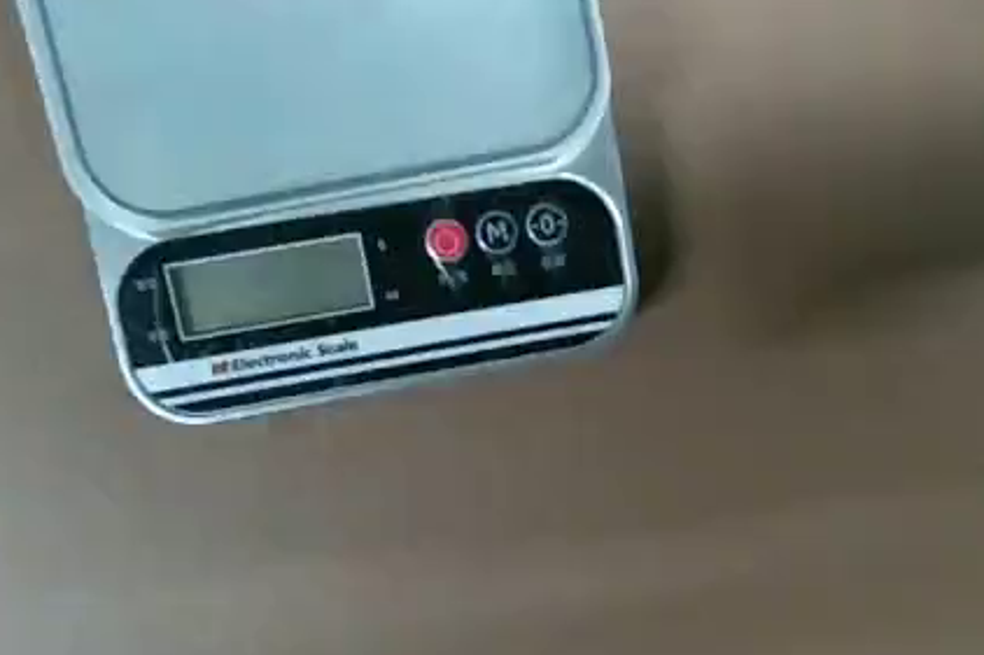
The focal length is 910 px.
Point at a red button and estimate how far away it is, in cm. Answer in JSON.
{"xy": [444, 236], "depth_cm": 25.8}
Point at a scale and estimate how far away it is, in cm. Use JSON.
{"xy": [329, 85], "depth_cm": 23.4}
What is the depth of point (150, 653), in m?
0.284
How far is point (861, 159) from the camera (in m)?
0.290
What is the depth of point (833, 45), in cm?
28.4
